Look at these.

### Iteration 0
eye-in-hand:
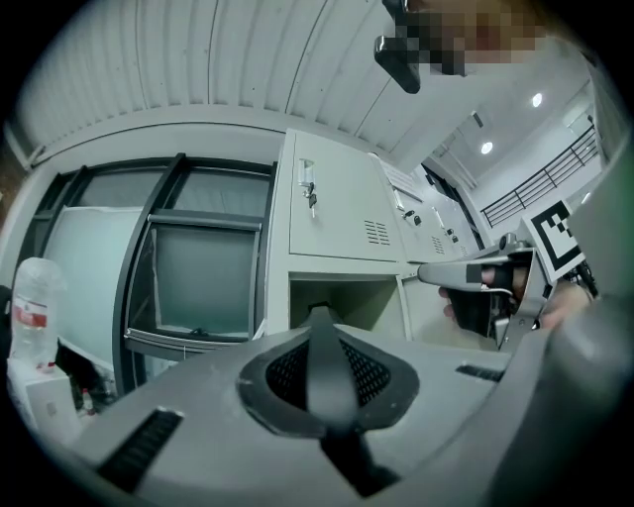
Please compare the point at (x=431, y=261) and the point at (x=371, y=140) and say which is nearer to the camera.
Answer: the point at (x=431, y=261)
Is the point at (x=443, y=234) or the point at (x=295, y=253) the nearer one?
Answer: the point at (x=295, y=253)
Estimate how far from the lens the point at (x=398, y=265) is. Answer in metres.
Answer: 0.329 m

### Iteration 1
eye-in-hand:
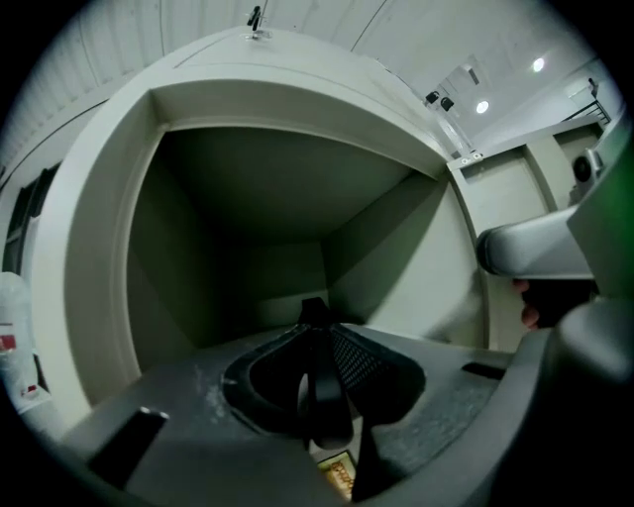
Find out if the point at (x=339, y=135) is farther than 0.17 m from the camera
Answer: no
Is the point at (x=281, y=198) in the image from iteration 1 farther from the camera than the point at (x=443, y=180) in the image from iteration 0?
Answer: no
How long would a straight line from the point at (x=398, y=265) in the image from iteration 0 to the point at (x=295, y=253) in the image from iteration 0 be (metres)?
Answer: 0.243 m
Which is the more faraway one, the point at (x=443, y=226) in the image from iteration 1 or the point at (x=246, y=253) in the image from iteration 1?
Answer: the point at (x=246, y=253) in the image from iteration 1
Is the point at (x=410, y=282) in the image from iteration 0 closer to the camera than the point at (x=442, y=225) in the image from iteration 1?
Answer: no
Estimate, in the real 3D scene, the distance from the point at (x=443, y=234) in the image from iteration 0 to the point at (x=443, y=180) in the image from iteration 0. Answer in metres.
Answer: 5.275 m
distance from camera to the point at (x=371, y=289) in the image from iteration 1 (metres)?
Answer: 0.286 m
